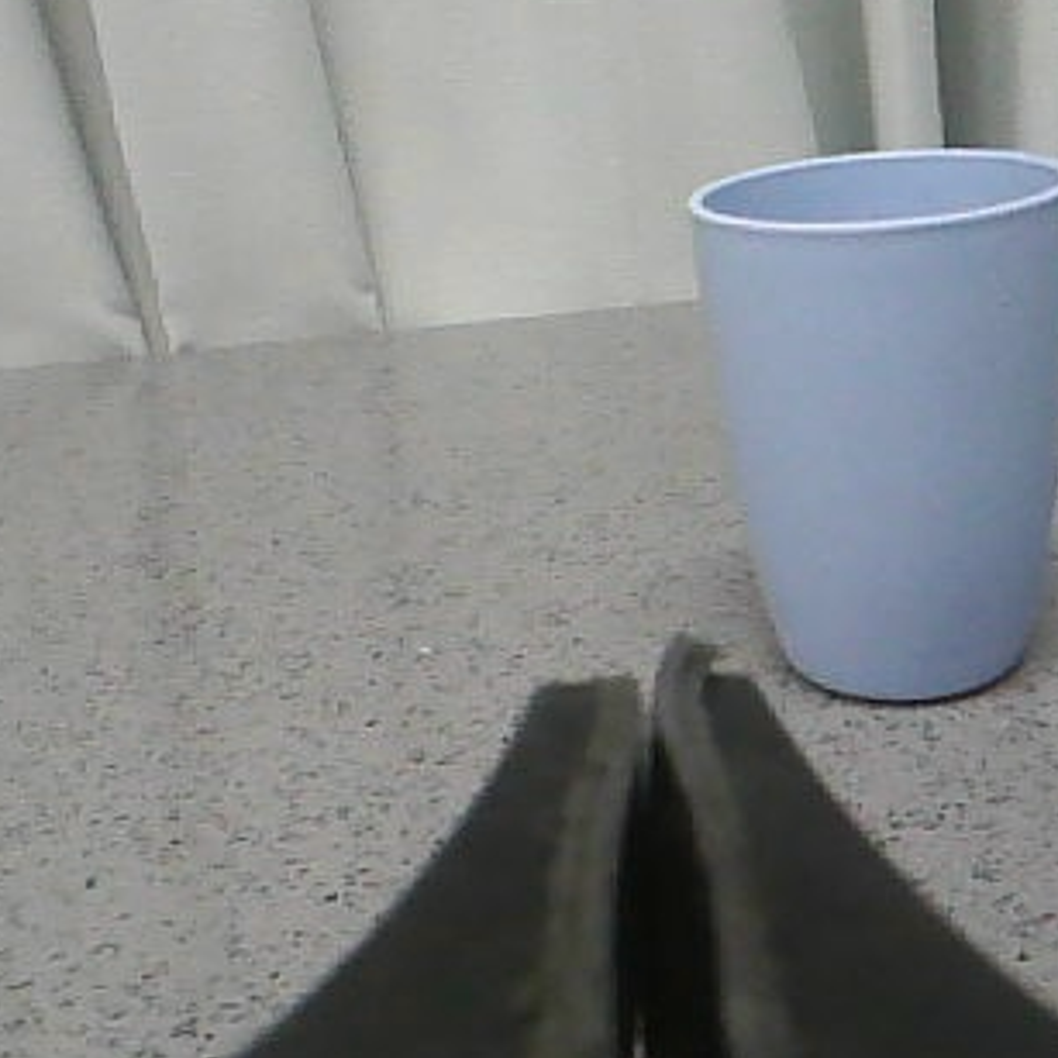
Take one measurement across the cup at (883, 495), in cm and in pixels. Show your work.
True span ≈ 12.1 cm
Endpoints: (883, 153), (883, 697)
Apparent span = 697 − 153 = 544 px
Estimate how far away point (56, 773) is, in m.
0.36
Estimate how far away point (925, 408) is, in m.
0.32
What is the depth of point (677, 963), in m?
0.10
